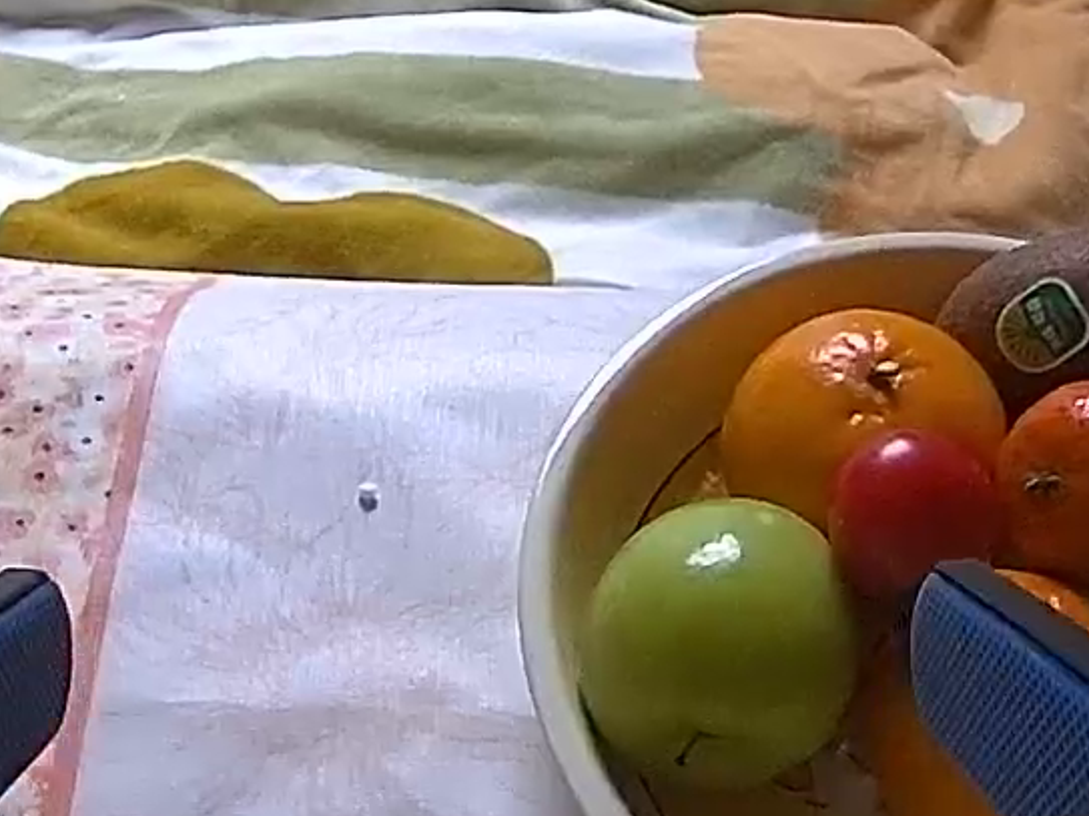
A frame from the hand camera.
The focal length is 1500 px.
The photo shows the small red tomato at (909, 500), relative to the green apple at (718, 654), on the right.
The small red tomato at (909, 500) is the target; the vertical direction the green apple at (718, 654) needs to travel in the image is up.
